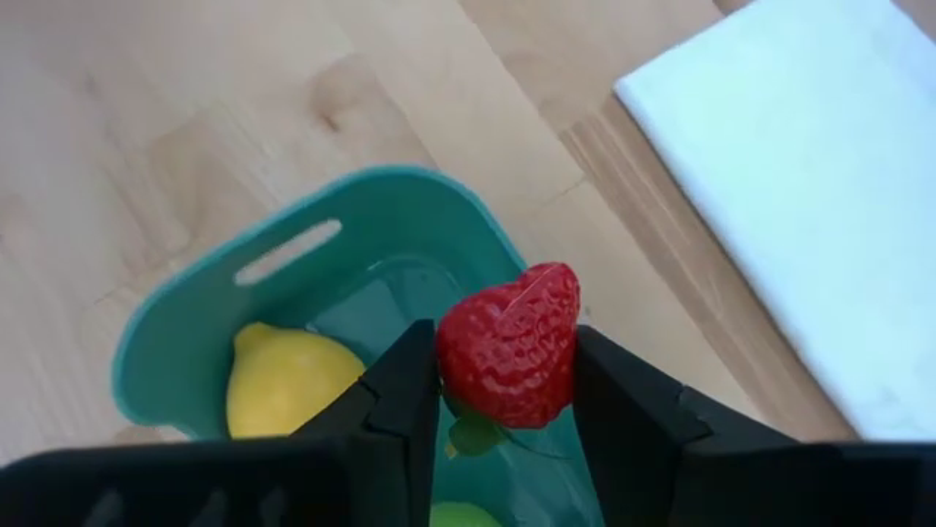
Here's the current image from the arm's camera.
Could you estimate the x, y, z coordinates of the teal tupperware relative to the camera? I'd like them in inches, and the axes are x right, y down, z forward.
(-3.0, 0.4, 4.7)
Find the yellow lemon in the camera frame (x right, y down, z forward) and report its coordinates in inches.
(-2.0, 1.3, 5.3)
